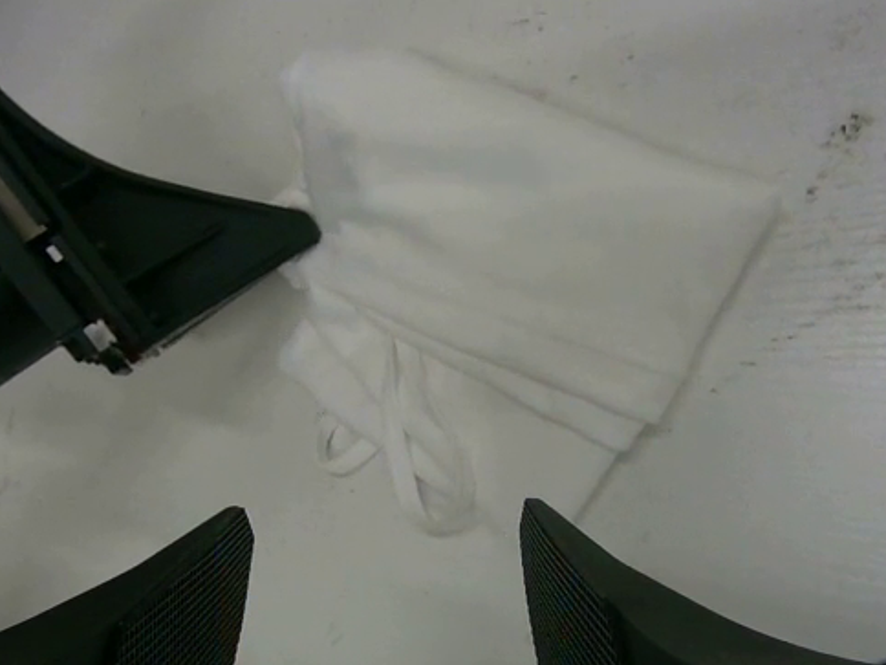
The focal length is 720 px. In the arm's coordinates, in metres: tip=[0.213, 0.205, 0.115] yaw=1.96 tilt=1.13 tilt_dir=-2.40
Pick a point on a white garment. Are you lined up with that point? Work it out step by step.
White garment: at (520, 273)
Going straight down, the gripper lands at: (578, 520)
Gap right in the image ≈ -0.015 m
Gap up in the image ≈ 0.083 m
Image right, in the arm's axes = (cos(yaw), sin(yaw)) = (cos(1.96), sin(1.96)) = (-0.379, 0.925)
Image up, in the arm's axes = (-sin(yaw), cos(yaw)) = (-0.925, -0.379)
Move = gap right * image right + gap up * image up = -0.015 * (-0.379, 0.925) + 0.083 * (-0.925, -0.379) = (-0.071, -0.045) m
Goal = tip + move = (0.213, 0.205) + (-0.071, -0.045) = (0.142, 0.160) m
Distance to move = sqrt((-0.071)^2 + (-0.045)^2) = 0.084 m
Lined up (within 0.02 m)? 0.084 >= 0.02, so no
